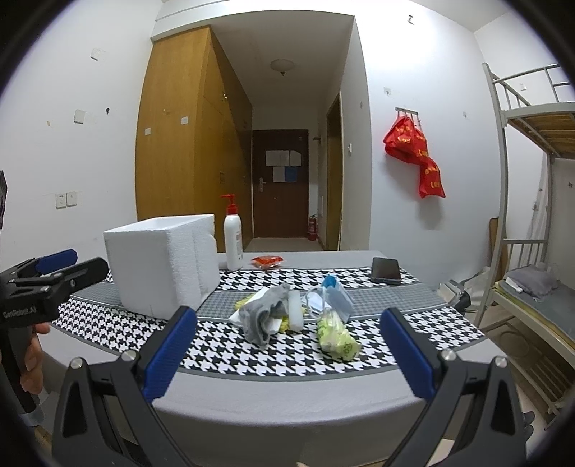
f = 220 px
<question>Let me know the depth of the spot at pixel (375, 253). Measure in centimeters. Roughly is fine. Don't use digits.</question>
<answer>Seventy centimetres.</answer>
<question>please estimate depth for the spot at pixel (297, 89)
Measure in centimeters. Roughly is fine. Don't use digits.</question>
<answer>Two hundred eighty-eight centimetres.</answer>
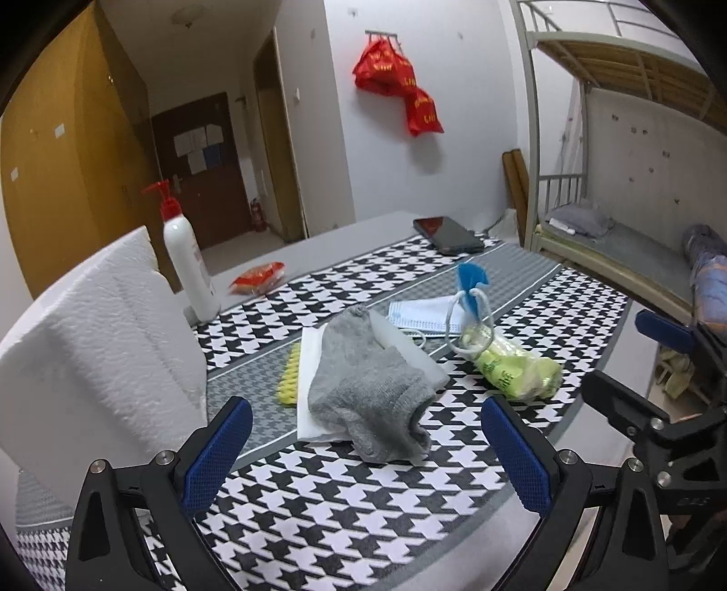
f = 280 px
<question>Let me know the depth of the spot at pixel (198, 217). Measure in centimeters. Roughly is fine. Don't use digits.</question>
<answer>Three hundred one centimetres.</answer>
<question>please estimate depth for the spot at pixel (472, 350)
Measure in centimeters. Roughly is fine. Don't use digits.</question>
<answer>Twenty centimetres.</answer>
